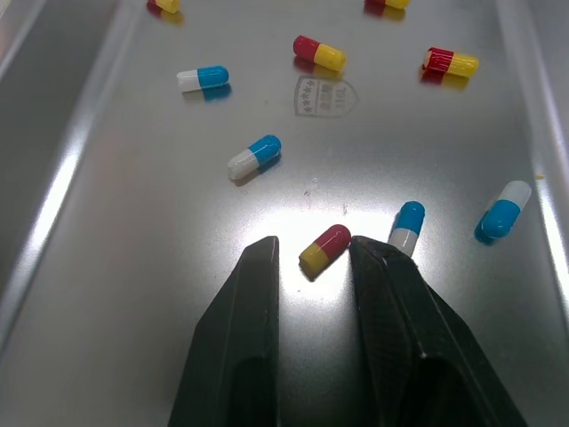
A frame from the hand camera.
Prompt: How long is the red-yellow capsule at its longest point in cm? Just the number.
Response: 1.8

